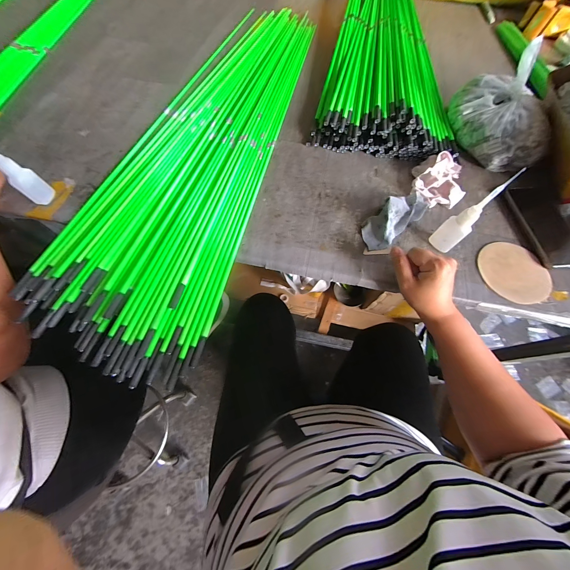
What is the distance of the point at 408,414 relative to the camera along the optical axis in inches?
27.85

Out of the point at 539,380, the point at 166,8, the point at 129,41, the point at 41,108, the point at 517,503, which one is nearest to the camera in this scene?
the point at 517,503

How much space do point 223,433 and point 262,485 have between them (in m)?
0.214

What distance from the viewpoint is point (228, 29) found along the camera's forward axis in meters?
0.665

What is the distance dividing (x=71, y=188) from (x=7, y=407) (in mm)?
366

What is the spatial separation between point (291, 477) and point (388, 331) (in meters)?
0.583

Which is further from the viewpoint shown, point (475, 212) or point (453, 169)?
point (453, 169)

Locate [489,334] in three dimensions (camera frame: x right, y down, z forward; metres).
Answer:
(0.909, 0.221, 1.083)

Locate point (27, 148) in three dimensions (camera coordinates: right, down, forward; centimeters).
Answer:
(-48.9, -25.8, 46.1)

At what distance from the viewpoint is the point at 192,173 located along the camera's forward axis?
0.440 m

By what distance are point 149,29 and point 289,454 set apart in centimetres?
103.4

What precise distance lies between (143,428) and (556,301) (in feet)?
4.274

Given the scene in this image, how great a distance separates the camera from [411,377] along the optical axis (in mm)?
727

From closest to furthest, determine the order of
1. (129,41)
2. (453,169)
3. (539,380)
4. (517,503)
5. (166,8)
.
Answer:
(517,503) → (453,169) → (129,41) → (166,8) → (539,380)

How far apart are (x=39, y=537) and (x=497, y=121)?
2.461 ft

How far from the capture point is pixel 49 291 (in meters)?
0.345

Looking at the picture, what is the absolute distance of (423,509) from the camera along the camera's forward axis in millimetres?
179

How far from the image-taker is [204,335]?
12.81 inches

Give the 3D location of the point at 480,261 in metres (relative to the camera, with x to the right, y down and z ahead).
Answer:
(0.311, -0.037, 0.387)

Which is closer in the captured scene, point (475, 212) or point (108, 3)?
point (475, 212)

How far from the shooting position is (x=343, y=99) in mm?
491

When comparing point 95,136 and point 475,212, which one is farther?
point 95,136

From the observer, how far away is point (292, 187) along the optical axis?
0.444 meters
